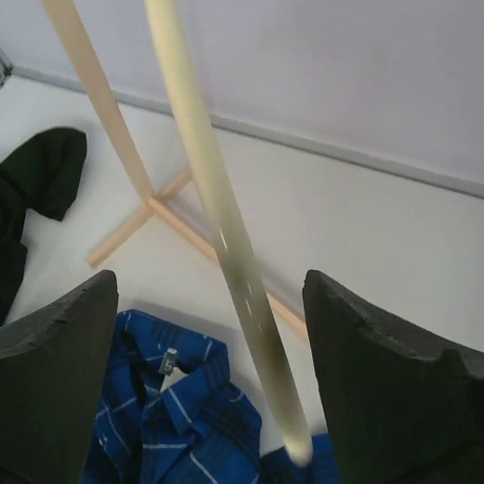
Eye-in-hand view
Input: The gripper should back off from the tag near <170, 360>; which way should it move sideways?
Output: right
Input: Which sideways direction should the gripper take to line up with the blue plaid shirt near <193, 431>?
Output: left
Input: gripper goes 31cm forward, fingertips past the tag near <170, 360>?
Output: yes
